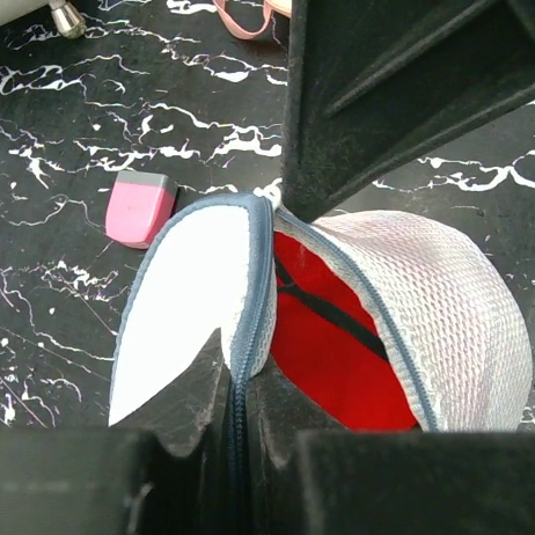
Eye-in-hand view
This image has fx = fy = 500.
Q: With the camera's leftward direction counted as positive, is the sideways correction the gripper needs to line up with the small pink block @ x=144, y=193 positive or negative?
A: positive
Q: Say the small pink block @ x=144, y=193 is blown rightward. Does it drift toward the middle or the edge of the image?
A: the middle
